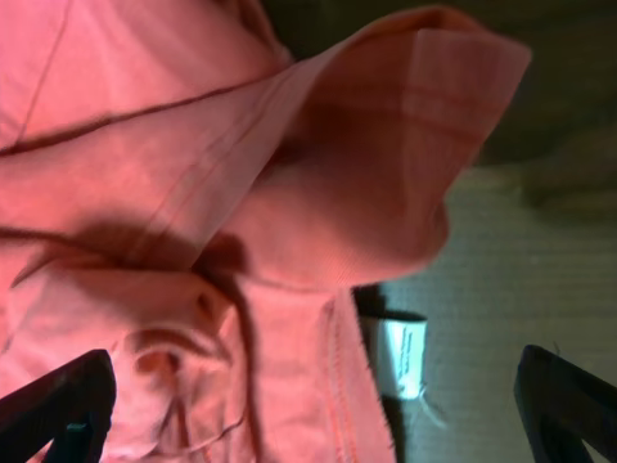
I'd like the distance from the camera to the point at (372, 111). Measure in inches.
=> 4.3 in
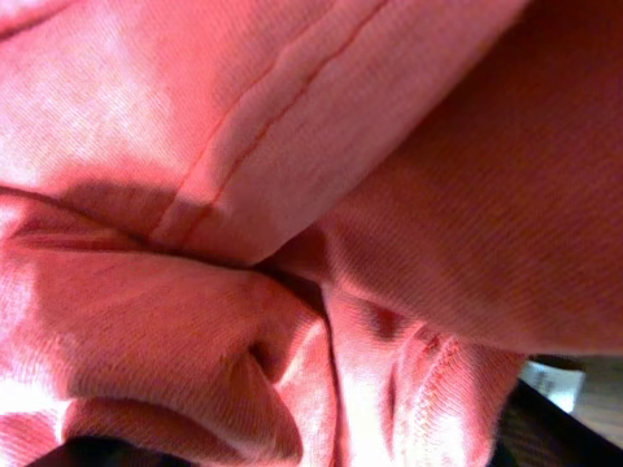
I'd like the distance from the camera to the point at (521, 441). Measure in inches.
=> 2.4 in
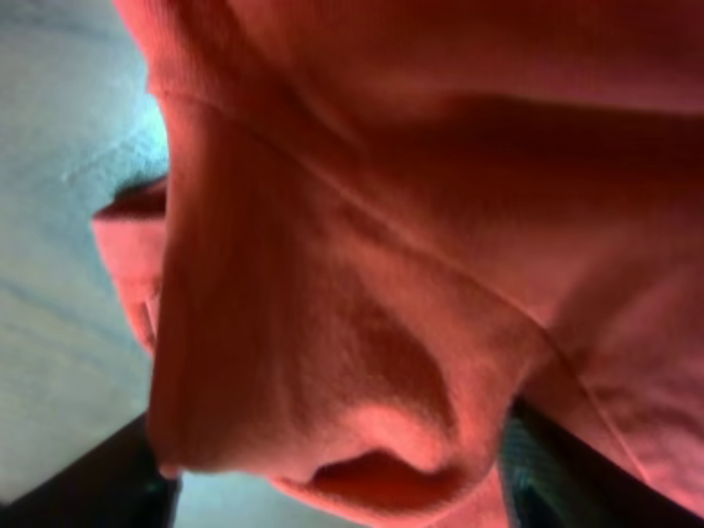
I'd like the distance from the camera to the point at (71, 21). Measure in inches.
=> 3.2 in
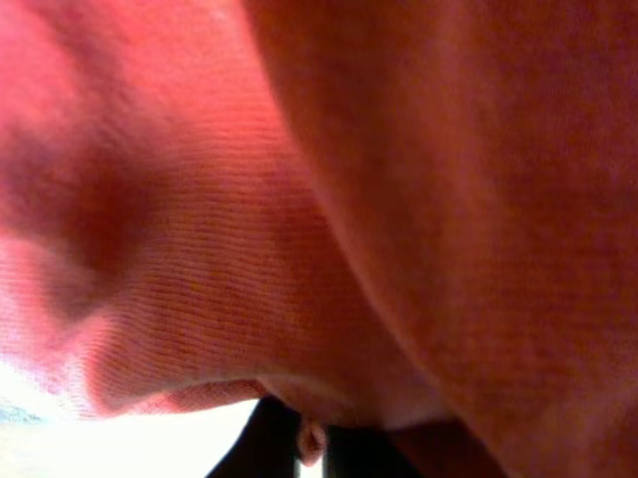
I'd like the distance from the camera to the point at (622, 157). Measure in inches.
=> 2.4 in
